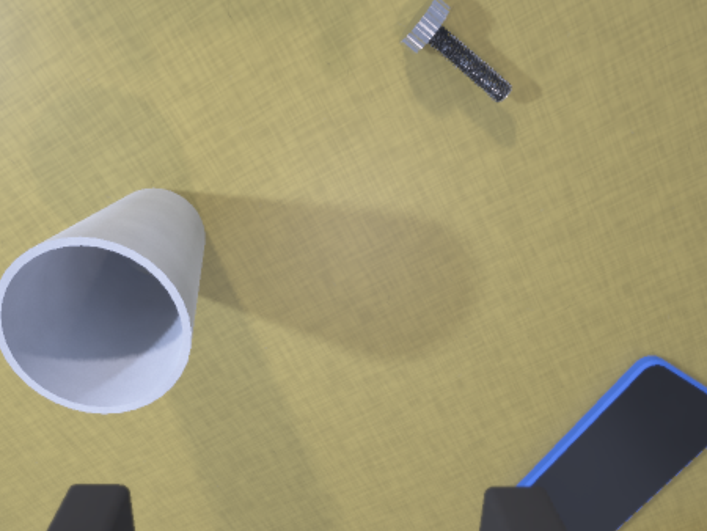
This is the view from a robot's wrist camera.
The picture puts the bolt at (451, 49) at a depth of 27.8 cm.
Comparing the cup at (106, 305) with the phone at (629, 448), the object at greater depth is the phone.
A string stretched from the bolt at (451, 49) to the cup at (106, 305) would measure 19.1 cm.
